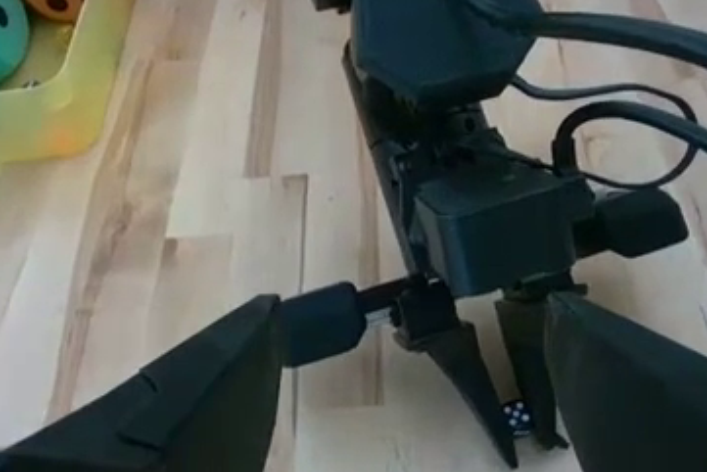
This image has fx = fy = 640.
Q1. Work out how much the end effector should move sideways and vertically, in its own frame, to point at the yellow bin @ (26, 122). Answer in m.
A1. Shift 0.228 m to the left and 0.034 m down.

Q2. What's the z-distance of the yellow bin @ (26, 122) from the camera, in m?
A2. Roughly 0.411 m from the viewpoint.

